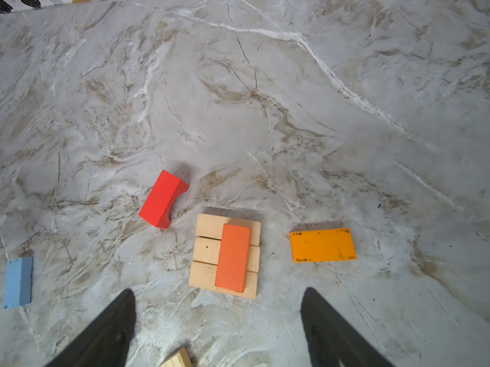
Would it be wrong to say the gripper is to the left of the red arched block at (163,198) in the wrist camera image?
Yes
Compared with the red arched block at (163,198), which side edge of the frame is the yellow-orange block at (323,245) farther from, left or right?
Left
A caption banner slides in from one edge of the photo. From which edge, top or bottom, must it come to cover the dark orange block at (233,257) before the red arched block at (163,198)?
Bottom
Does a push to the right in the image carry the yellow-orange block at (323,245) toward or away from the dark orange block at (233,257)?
Away from
